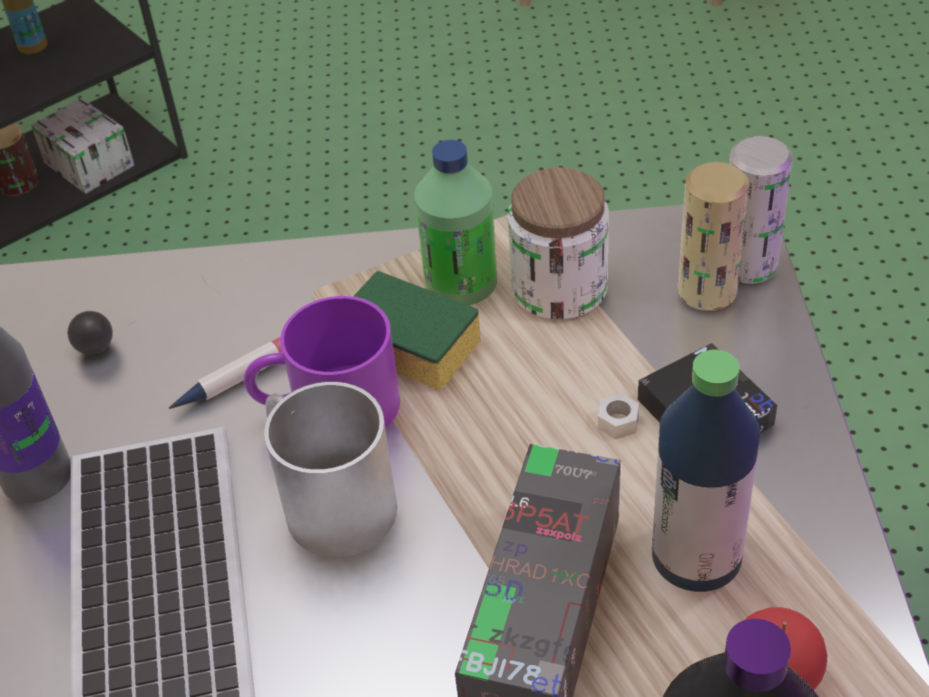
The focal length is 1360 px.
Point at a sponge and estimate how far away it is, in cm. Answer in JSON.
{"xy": [424, 328], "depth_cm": 118.2}
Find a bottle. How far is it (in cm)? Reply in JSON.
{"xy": [456, 227], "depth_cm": 118.7}
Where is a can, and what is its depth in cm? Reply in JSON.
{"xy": [763, 204], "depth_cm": 118.1}
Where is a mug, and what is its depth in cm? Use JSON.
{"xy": [336, 348], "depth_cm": 119.0}
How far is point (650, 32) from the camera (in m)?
2.652
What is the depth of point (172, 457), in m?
1.133
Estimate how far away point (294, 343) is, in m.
1.150
